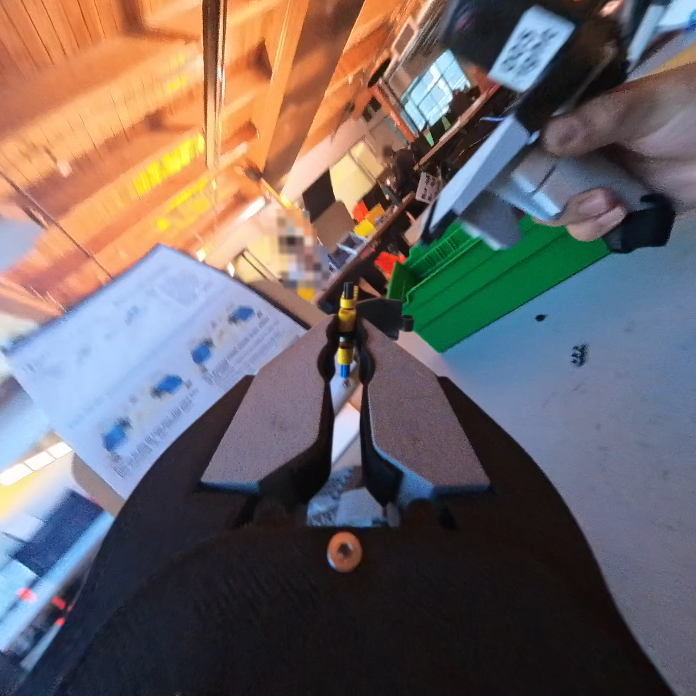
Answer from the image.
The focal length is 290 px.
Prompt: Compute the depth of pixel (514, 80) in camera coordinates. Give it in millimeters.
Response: Maybe 211 mm.

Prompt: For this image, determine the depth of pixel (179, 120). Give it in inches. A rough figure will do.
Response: Around 158 in.

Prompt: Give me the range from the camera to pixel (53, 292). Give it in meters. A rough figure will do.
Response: I'd estimate 4.08 m.

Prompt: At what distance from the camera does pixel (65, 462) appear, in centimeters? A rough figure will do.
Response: 401 cm, roughly.

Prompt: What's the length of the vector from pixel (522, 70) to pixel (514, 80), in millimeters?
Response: It's about 7 mm.

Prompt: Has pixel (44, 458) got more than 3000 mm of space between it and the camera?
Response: yep

